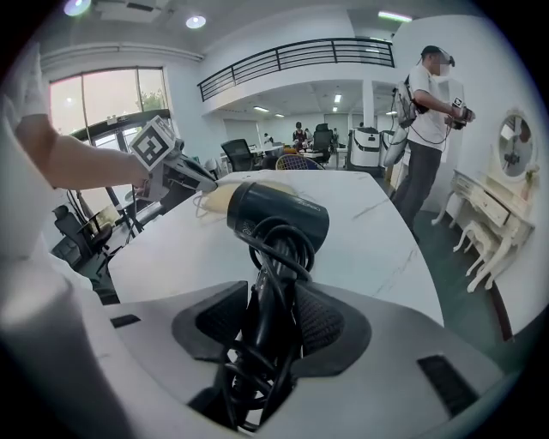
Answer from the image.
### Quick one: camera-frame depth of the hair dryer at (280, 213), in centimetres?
about 13.5cm

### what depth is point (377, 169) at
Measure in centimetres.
about 234.6cm

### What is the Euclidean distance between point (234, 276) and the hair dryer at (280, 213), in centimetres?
about 12.3cm

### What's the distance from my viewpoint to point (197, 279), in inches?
about 7.1in

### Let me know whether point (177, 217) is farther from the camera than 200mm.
yes

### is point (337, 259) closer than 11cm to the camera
no

